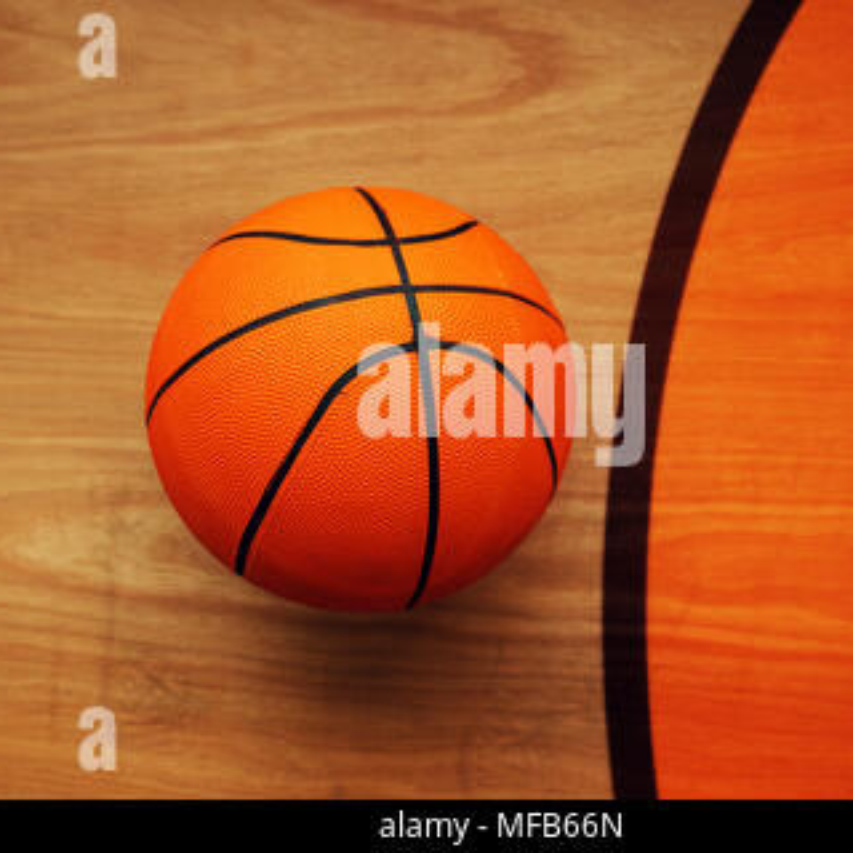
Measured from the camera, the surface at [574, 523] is 0.88 meters away.
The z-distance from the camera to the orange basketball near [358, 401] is 0.65 meters.
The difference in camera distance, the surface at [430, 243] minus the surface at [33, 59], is -0.20 meters.
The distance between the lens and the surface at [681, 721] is 0.88 meters.
